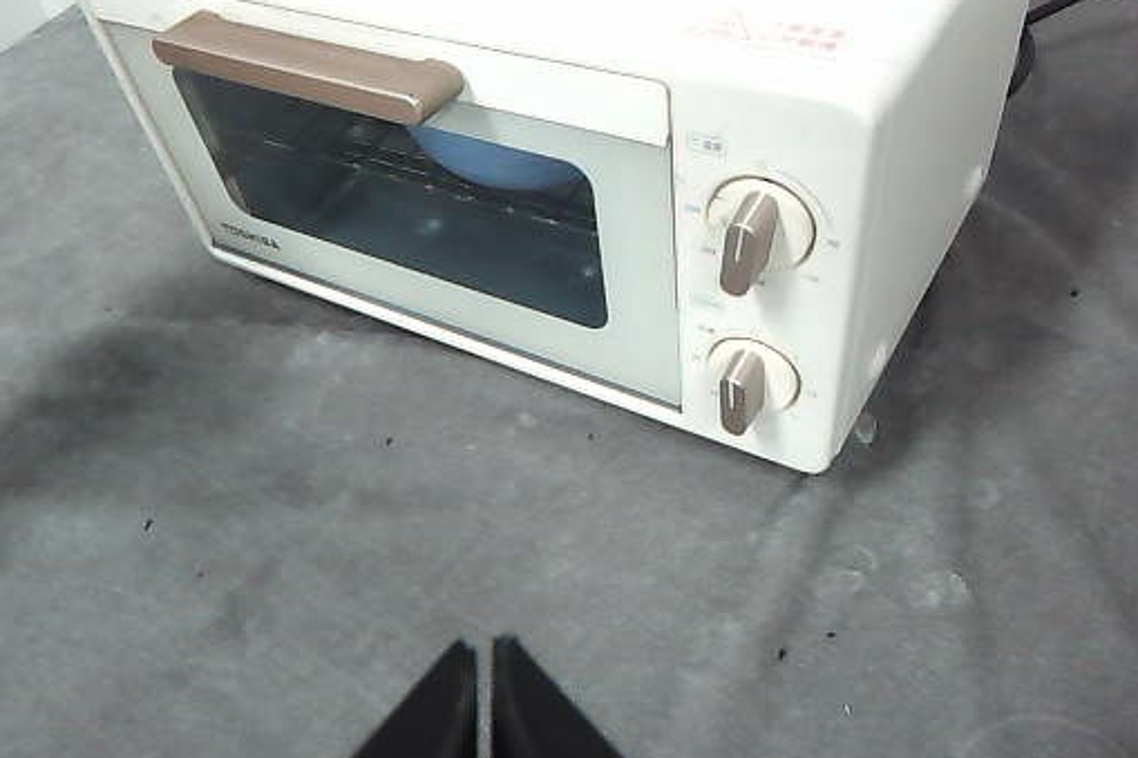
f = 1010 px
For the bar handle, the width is 2.4 centimetres.
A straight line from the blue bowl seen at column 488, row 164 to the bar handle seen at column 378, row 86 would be 5.7 centimetres long.
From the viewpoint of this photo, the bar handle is 36.1 centimetres away.
